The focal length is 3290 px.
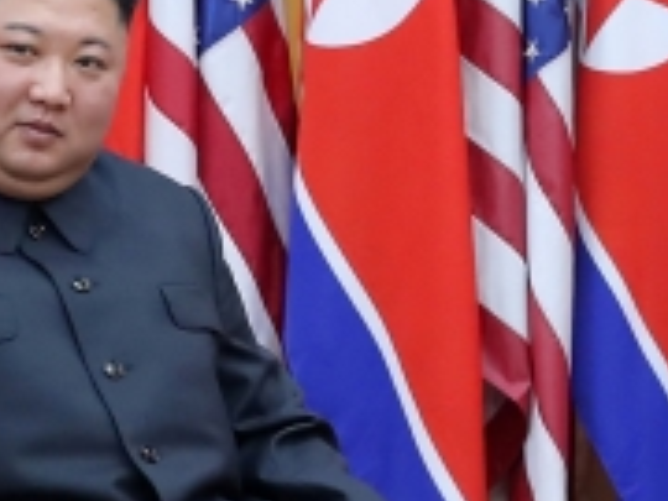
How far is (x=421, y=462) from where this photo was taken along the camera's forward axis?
5.29m

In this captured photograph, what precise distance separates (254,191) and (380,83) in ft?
0.98

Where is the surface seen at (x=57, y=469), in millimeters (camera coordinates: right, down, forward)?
(-291, 234, 3561)

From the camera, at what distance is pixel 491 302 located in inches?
212

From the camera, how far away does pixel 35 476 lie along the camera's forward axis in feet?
11.7

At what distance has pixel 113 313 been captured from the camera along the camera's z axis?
12.0 ft

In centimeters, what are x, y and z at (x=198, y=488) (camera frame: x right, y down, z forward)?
(-15, 26, 363)

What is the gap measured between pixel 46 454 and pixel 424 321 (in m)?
1.78

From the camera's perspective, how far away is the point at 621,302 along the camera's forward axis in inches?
211

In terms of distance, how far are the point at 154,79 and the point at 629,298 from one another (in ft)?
2.76

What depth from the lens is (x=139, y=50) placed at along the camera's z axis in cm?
532

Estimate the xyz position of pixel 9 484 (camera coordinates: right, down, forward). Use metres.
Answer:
(-0.34, 0.25, 3.56)

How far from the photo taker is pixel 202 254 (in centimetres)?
384

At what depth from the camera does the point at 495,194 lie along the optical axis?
5369 mm

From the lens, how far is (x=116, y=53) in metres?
3.70
